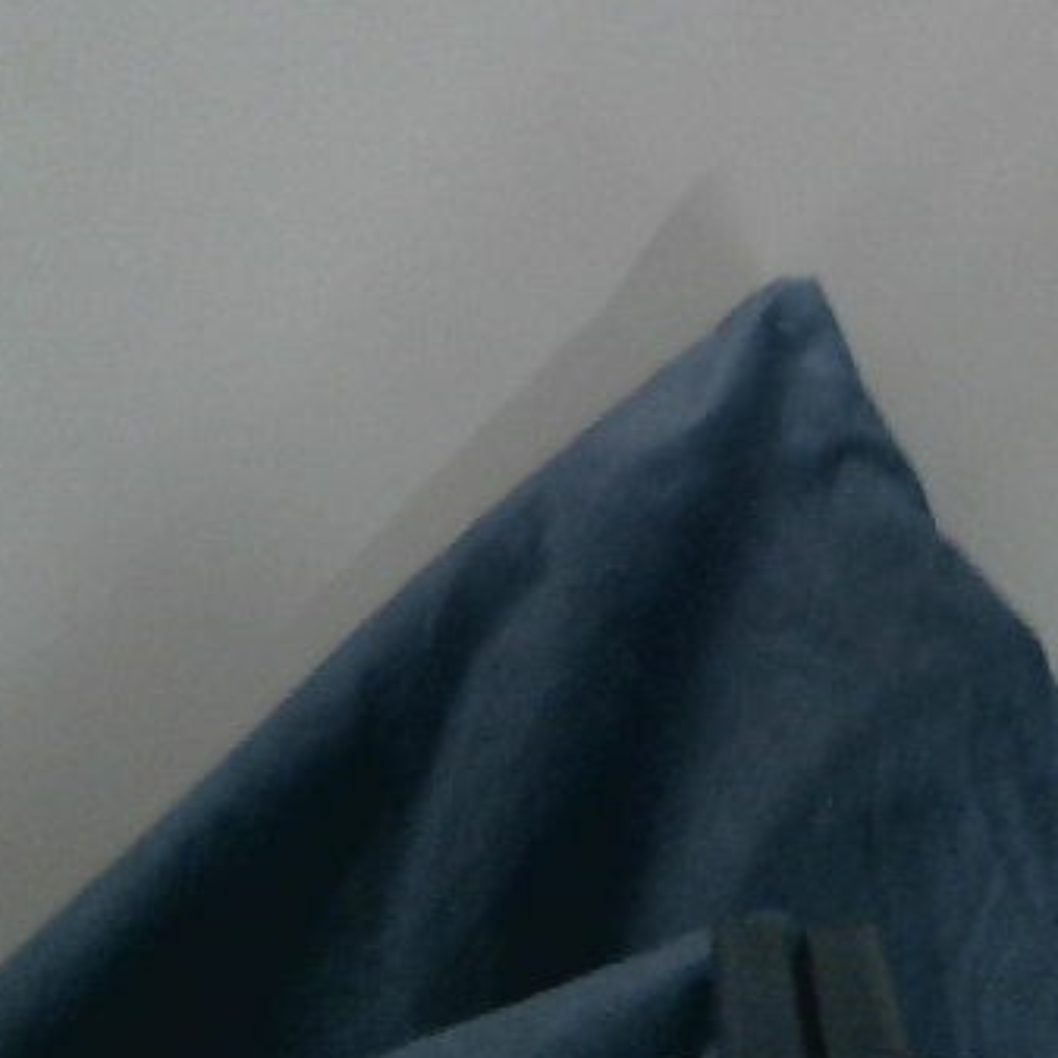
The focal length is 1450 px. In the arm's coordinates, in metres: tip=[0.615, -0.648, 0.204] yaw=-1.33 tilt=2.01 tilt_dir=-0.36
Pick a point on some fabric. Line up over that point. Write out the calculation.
Fabric: at (704, 685)
Going straight down, the gripper lands at: (802, 994)
Offset right in the picture: about 0.057 m (as if seen from straight overhead; perspective puts the point's pixel left of the landing spot)
Offset up in the picture: about 0.086 m
Picture right, in the arm's axes = (cos(yaw), sin(yaw)) = (cos(-1.33), sin(-1.33)) = (0.238, -0.971)
Picture up, in the arm's axes = (-sin(yaw), cos(yaw)) = (0.971, 0.238)
Move = offset right * picture right + offset up * picture up = 0.057 * (0.238, -0.971) + 0.086 * (0.971, 0.238) = (0.097, -0.035) m
New position = tip + move = (0.615, -0.648) + (0.097, -0.035) = (0.712, -0.683) m
Length of the move = sqrt(0.097^2 + (-0.035)^2) = 0.103 m
Lined up before the move (within 0.02 m)? 0.103 >= 0.02, so no
